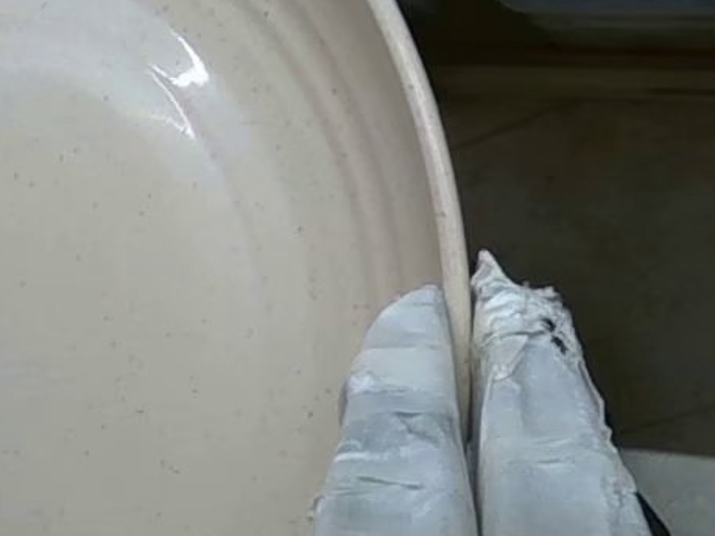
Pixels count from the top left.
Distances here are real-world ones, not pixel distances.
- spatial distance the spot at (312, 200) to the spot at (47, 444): 0.065 m
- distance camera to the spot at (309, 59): 0.158 m
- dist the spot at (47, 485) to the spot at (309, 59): 0.086 m
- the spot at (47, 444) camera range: 0.175 m
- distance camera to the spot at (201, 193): 0.170 m
